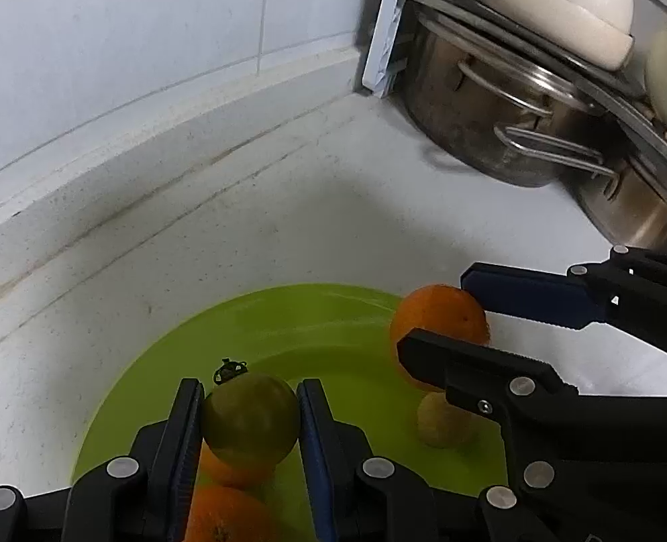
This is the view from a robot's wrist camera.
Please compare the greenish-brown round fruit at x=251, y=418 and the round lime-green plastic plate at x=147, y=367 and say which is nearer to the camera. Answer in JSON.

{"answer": "greenish-brown round fruit"}

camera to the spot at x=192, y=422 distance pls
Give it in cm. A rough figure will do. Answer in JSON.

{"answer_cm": 9}

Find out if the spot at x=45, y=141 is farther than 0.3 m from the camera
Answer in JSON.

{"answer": false}

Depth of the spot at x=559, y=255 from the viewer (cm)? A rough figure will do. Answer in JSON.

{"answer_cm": 31}

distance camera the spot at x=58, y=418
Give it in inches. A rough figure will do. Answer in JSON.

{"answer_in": 6}

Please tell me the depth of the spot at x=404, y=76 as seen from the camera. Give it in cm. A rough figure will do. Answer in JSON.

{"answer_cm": 37}

